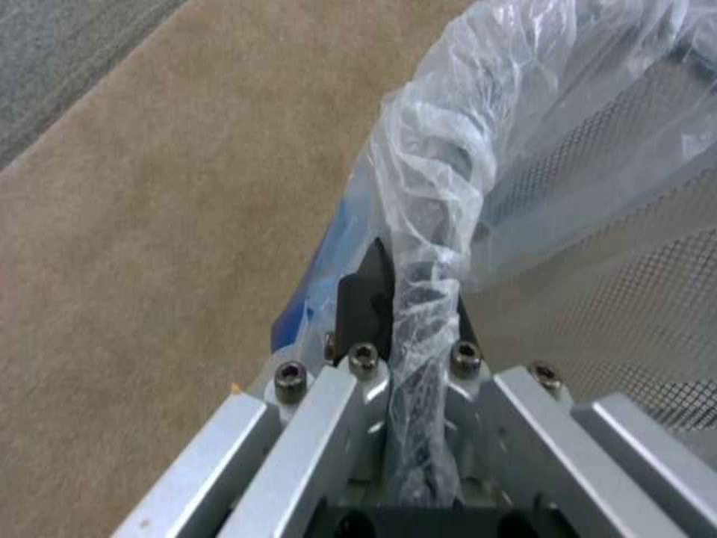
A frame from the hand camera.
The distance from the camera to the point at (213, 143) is 52 centimetres.
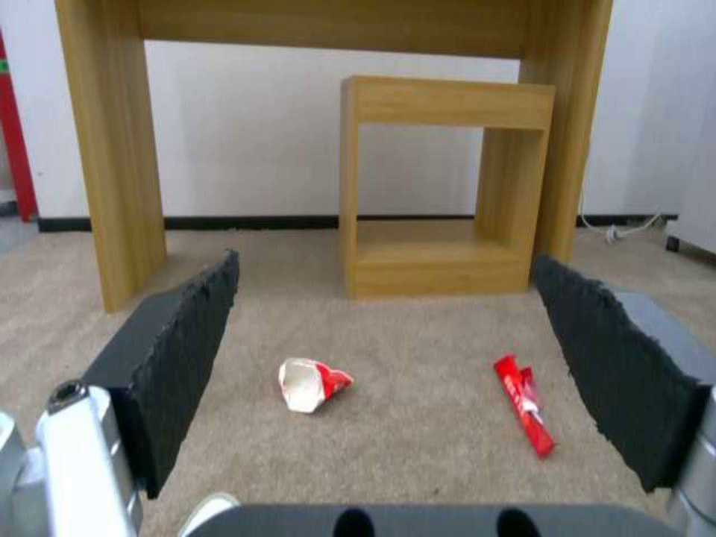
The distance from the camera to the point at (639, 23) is 163 centimetres.
